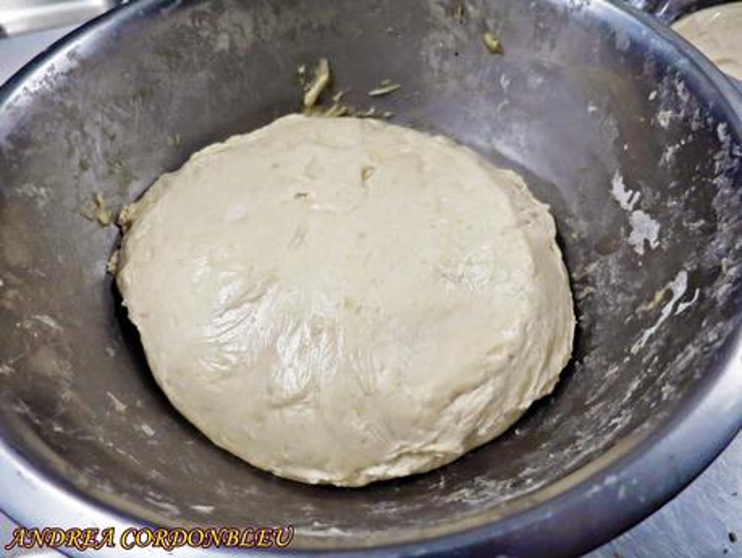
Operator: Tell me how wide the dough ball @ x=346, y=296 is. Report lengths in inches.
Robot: 7.9
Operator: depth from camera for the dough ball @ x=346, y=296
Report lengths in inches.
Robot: 18.9
